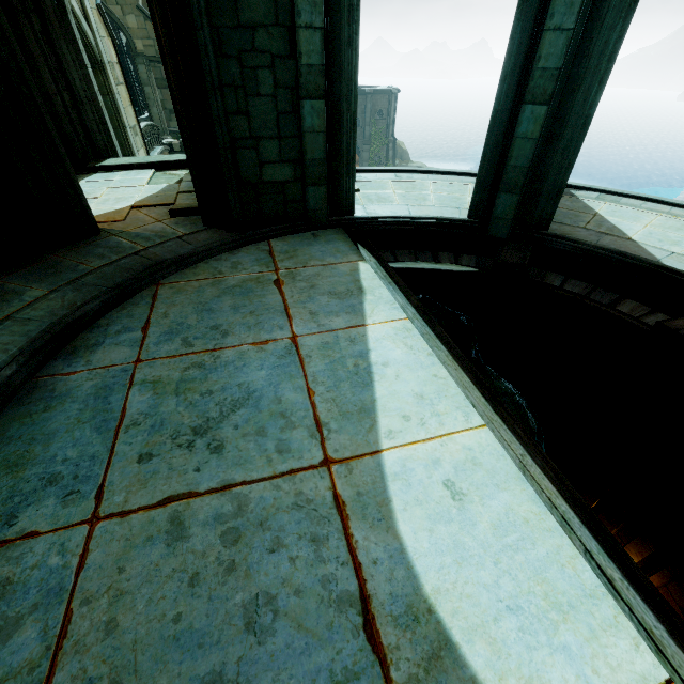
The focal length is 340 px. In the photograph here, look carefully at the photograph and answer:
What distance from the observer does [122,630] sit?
6.06 ft

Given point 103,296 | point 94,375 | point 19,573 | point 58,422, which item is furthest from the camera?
point 103,296

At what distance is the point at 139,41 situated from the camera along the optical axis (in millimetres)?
21797

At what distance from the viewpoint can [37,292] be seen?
439 centimetres

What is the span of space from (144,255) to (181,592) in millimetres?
4747

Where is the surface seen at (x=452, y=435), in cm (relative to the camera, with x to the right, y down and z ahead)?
(91, 77, 282)

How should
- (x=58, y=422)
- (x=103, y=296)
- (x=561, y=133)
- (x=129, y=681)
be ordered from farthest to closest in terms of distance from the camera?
(x=561, y=133) → (x=103, y=296) → (x=58, y=422) → (x=129, y=681)

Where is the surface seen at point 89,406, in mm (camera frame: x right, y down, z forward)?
(-2240, 573, 3031)

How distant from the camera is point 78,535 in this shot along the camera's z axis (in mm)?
2209

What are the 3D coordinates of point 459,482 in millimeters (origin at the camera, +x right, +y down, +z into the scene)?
(858, 1031, 2508)

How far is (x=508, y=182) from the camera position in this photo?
551 centimetres

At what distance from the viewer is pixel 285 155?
5.45m

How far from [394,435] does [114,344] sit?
10.2 ft

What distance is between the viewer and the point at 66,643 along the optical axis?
70.9 inches

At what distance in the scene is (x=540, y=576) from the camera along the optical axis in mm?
2053

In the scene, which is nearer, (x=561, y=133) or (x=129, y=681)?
(x=129, y=681)

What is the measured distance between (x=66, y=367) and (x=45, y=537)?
1.79 m

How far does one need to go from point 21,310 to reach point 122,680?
4153 mm

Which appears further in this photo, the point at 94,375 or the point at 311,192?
the point at 311,192

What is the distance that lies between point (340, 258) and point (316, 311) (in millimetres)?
1514

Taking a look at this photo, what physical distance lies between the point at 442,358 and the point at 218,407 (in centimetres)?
239

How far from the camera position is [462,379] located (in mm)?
3561

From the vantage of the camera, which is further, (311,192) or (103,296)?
(311,192)
